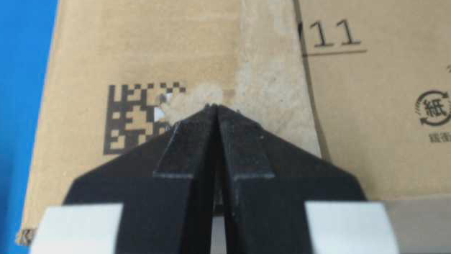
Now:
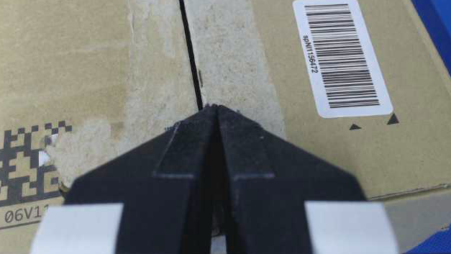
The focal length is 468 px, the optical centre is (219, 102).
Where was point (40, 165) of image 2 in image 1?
[156, 120]
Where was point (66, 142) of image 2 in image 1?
[180, 102]
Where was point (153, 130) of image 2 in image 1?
[264, 101]
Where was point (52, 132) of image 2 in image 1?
[167, 91]
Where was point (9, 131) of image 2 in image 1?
[126, 85]
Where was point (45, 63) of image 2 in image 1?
[160, 26]
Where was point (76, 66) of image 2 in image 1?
[190, 32]
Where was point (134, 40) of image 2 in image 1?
[246, 14]
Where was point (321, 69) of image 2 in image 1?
moved
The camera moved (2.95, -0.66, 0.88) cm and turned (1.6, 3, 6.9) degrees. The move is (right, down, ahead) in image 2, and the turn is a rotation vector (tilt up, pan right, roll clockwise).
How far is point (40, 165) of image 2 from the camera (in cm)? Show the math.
Same point in image 1: (156, 120)
Lens distortion: small
Corrected for the turn = (156, 120) rotated by (-1.6, -3, -6.9) degrees = (134, 142)
Parallax in x = 134 - 40 = 94 px
Pixels from centre = 134 - 219 = -85 px
Depth = (focal length × move right - pixels from centre × move ahead) / parallax = (468 × 2.95 - (-85) × 0.88) / 94 = (1380.6 - (-74.8)) / 94 = 1455.4 / 94 = 15.5 cm
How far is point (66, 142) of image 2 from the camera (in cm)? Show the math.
Same point in image 1: (180, 102)
Lens distortion: small
Corrected for the turn = (180, 102) rotated by (-1.6, -3, -6.9) degrees = (156, 121)
Parallax in x = 156 - 66 = 90 px
Pixels from centre = 156 - 219 = -63 px
Depth = (focal length × move right - pixels from centre × move ahead) / parallax = (468 × 2.95 - (-63) × 0.88) / 90 = (1380.6 - (-55.44)) / 90 = 1436.04 / 90 = 16.0 cm
